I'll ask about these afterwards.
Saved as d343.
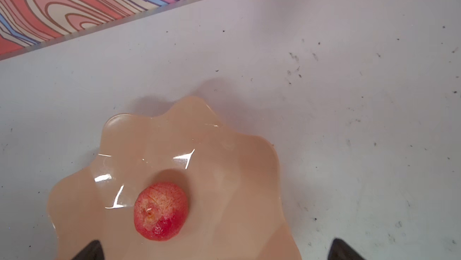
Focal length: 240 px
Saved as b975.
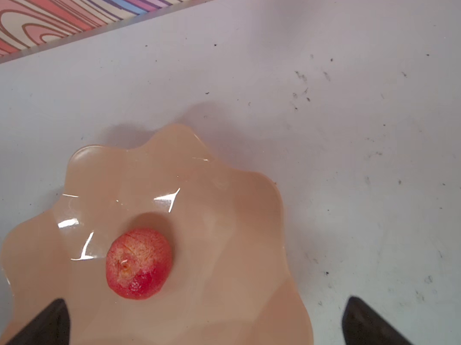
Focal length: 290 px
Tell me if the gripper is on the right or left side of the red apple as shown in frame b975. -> Right.
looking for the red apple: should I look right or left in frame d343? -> Left.
